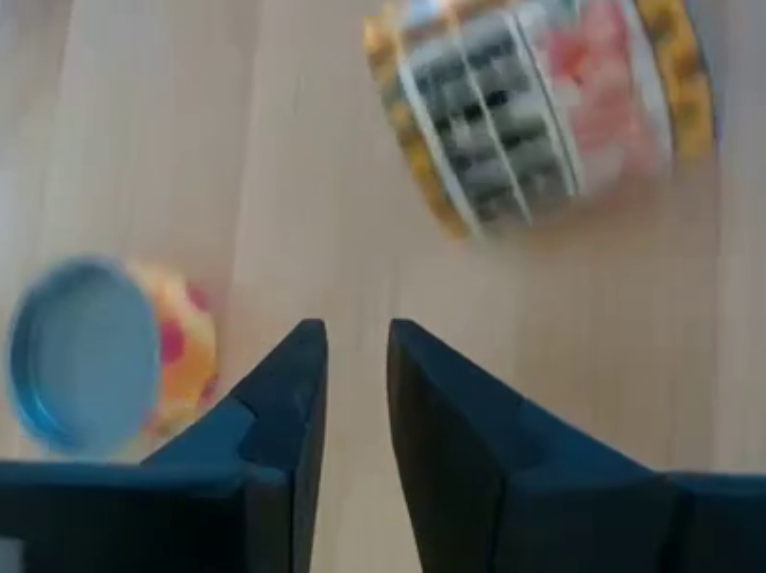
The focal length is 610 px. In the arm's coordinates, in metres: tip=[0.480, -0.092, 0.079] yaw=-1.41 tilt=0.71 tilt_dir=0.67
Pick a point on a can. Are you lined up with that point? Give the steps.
Can: pixel (540, 72)
Going straight down, the gripper lands at: (431, 366)
Offset right in the picture ≈ 0.036 m
Offset up in the picture ≈ 0.051 m
Picture right, in the arm's axes = (cos(yaw), sin(yaw)) = (cos(-1.41), sin(-1.41)) = (0.160, -0.987)
Picture up, in the arm's axes = (-sin(yaw), cos(yaw)) = (0.987, 0.160)
Move = offset right × picture right + offset up × picture up = 0.036 × (0.160, -0.987) + 0.051 × (0.987, 0.160) = (0.056, -0.027) m
Goal = tip + move = (0.480, -0.092) + (0.056, -0.027) = (0.536, -0.119) m
Length of the move = √(0.056² + (-0.027)²) = 0.062 m
Lined up (within 0.02 m)? 0.062 ≥ 0.02, so no
